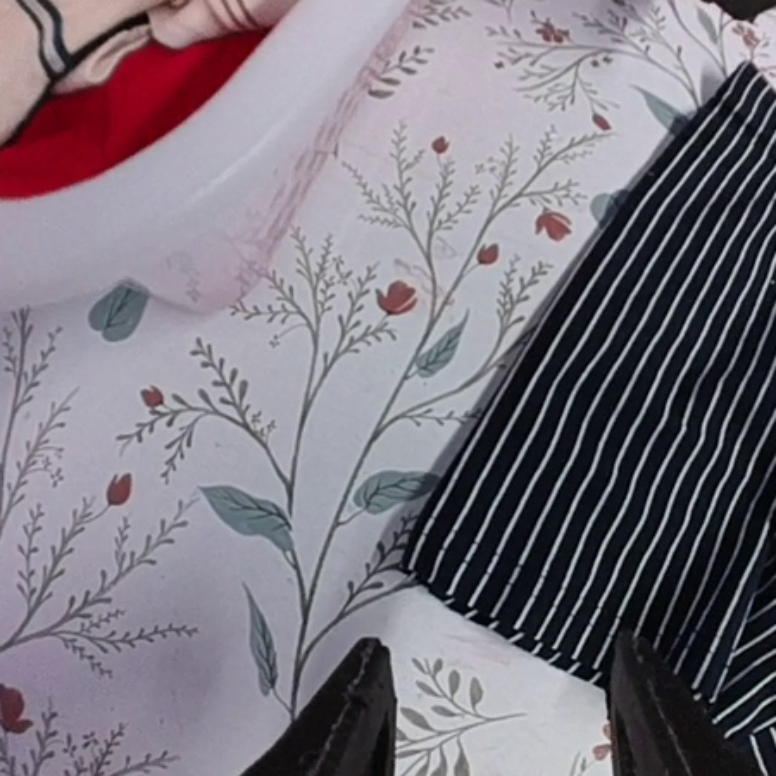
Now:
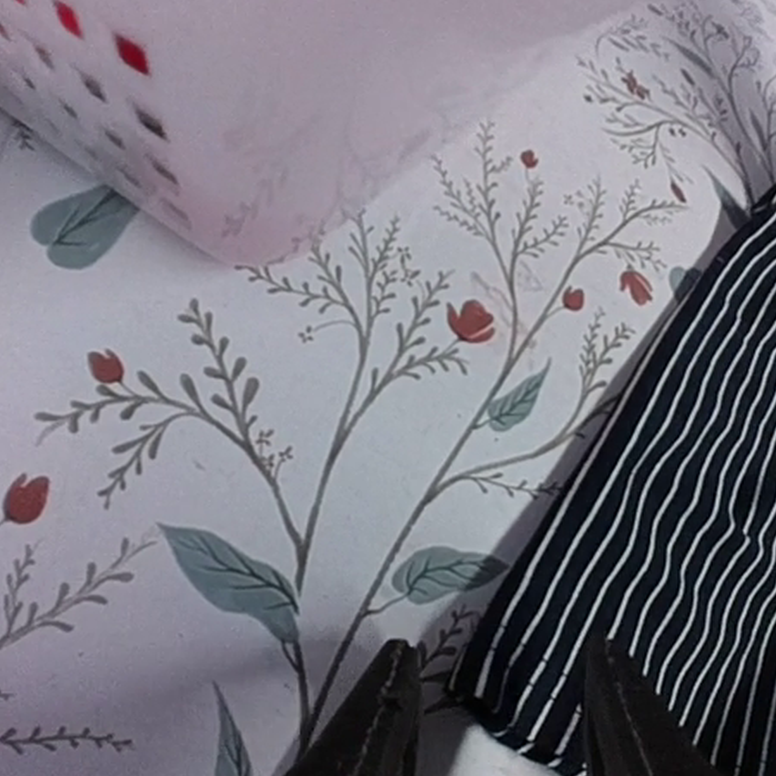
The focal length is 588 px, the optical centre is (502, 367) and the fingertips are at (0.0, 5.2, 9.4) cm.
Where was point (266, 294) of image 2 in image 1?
[244, 320]
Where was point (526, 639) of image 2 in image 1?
[457, 526]
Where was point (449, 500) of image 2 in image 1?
[390, 436]
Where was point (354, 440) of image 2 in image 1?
[316, 406]
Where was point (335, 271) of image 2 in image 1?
[288, 290]
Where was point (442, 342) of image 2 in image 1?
[374, 320]
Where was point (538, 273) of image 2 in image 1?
[453, 242]
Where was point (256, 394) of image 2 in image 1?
[247, 390]
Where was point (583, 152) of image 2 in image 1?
[494, 119]
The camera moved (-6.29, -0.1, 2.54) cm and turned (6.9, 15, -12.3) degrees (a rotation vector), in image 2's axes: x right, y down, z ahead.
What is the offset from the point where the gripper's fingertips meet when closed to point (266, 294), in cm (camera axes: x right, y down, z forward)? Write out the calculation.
Same point in image 1: (244, 320)
Lens distortion: noticeable, but triangulation still works here
With the camera's turn undone = (244, 320) rotated by (-6.9, -15, 12.3) degrees = (48, 308)
Disparity in x = 48 − 266 = -218 px
Pixels from centre = 48 − 502 = -454 px
Depth = (focal length × move right − pixels from centre × move ahead) ÷ disparity = (588 × (-6.29) − (-454) × 2.54) ÷ (-218) = (-3698.52 − (-1153.16)) ÷ (-218) = -2545.36 ÷ (-218) = 11.7 cm
Right of the camera ≈ -5.0 cm
Down from the camera ≈ -1.6 cm
Offset = (right, down, depth) − fingertips = (-5.0, -1.6, 11.7) − (0.0, 5.2, 9.4) = (-5.0, -6.8, 2.3) cm
Between the fingers? no
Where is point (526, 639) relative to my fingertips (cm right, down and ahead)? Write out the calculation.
Same point in image 1: (457, 526)
Lens distortion: noticeable, but triangulation still works here
With the camera's turn undone = (457, 526) rotated by (-6.9, -15, 12.3) degrees = (245, 586)
Disparity in x = 245 − 526 = -281 px
Pixels from centre = 245 − 502 = -257 px
Depth = (focal length × move right − pixels from centre × move ahead) ÷ disparity = (588 × (-6.29) − (-257) × 2.54) ÷ (-281) = (-3698.52 − (-652.78)) ÷ (-281) = -3045.74 ÷ (-281) = 10.8 cm
Right of the camera ≈ 0.5 cm
Down from the camera ≈ 5.4 cm
Offset = (right, down, depth) − fingertips = (0.5, 5.4, 10.8) − (0.0, 5.2, 9.4) = (0.5, 0.2, 1.4) cm
Between the fingers? maybe
